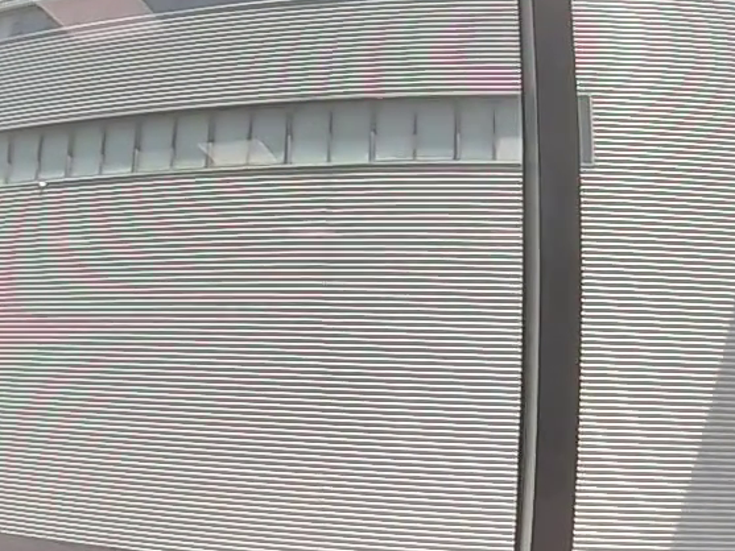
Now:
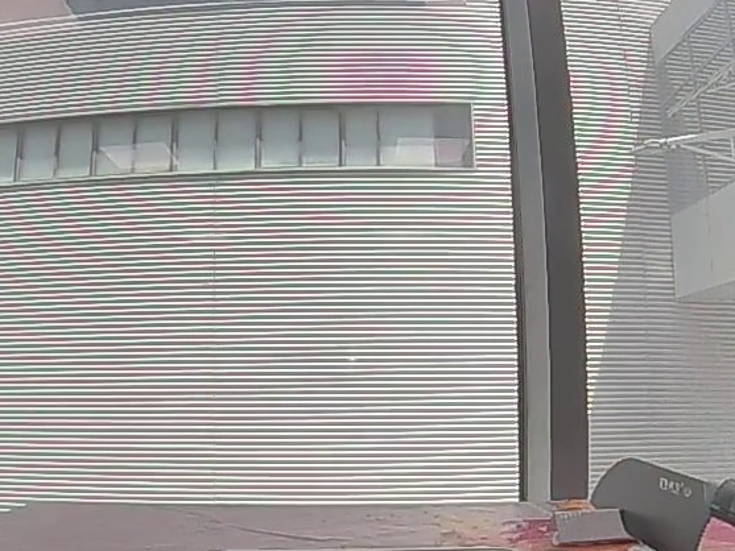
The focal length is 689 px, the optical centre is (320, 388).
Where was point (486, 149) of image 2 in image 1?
[496, 167]
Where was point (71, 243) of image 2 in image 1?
[79, 259]
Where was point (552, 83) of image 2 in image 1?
[563, 94]
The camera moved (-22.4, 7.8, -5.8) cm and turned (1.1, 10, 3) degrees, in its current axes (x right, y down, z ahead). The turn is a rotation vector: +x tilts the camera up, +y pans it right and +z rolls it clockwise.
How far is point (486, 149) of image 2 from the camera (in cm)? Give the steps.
Same point in image 1: (496, 167)
Lens distortion: too large to triangulate
Estimated depth ≈ 119.7 cm
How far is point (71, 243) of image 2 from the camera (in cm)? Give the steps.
Same point in image 1: (79, 259)
Lens distortion: too large to triangulate
Estimated depth ≈ 123.3 cm
